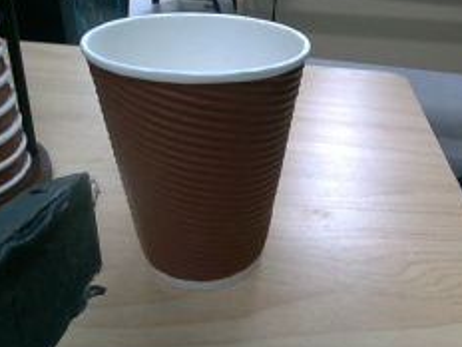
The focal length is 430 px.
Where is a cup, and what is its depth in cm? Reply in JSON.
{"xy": [196, 142], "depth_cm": 15.3}
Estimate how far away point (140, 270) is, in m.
0.213
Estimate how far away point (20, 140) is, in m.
0.251
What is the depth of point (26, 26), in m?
1.499
